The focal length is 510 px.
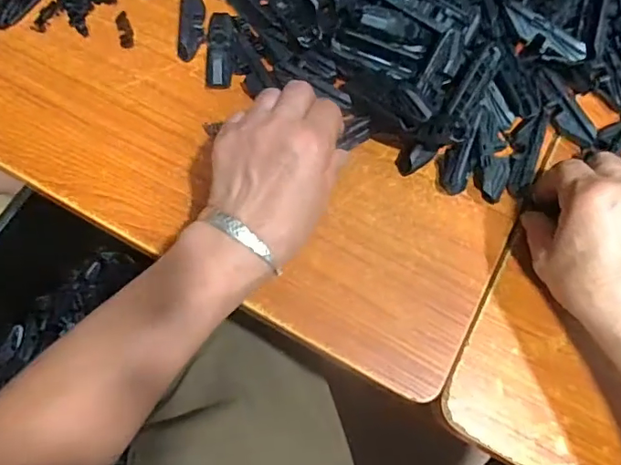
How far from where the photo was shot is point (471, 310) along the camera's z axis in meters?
0.379

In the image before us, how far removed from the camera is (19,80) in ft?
1.422

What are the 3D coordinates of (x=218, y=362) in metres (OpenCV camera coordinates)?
(-0.085, 0.120, 0.473)

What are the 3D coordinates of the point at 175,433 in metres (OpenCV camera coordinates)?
(-0.111, 0.165, 0.420)

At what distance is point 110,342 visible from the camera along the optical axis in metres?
0.288

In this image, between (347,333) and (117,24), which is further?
(117,24)

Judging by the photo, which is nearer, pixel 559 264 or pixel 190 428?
pixel 559 264

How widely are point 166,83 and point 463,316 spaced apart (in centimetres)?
30.6

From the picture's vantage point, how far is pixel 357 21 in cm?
41.1

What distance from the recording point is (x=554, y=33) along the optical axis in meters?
0.413

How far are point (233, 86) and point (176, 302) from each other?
215 millimetres

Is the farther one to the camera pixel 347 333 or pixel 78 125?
pixel 78 125

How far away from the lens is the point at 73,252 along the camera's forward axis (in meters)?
0.891

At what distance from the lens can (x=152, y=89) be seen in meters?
0.432

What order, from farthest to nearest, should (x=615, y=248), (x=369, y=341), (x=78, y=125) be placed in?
(x=78, y=125) → (x=369, y=341) → (x=615, y=248)

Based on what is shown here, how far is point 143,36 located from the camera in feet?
1.477

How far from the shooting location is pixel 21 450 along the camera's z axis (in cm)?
25.5

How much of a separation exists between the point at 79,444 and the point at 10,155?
0.255 m

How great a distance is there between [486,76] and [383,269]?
0.172 m

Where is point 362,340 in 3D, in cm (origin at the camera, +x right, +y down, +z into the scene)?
(3.6, 7.7, 37.1)

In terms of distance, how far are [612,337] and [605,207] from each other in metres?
0.075

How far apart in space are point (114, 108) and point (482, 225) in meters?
0.314

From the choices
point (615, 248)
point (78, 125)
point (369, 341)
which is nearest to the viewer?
point (615, 248)
